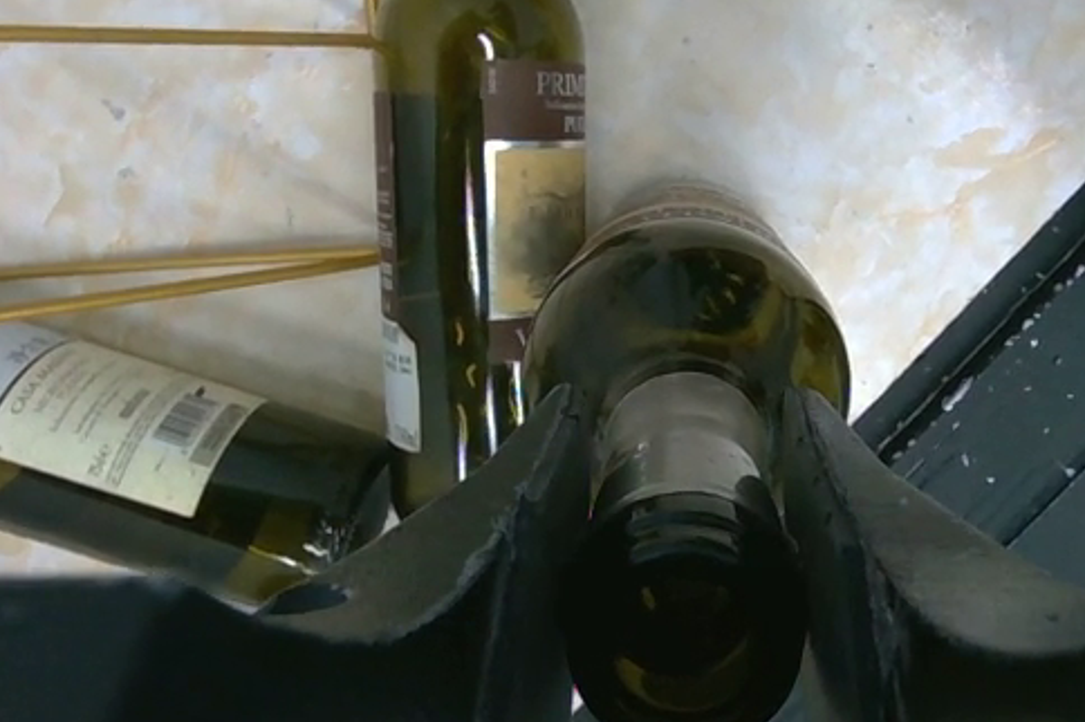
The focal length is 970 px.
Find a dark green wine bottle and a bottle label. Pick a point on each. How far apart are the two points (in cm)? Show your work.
Dark green wine bottle: at (3, 424), depth ≈ 33.5 cm
Bottle label: at (530, 90), depth ≈ 32.0 cm
Offset across the image ≈ 21.9 cm
Depth offset = 33.5 − 32.0 = 1.5 cm
Distance = √(offset across the image² + depth offset²) = √(21.9² + 1.5²) = 22.0 cm
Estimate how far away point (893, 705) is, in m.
0.074
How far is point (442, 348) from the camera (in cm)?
32.9
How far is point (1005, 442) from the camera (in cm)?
40.4
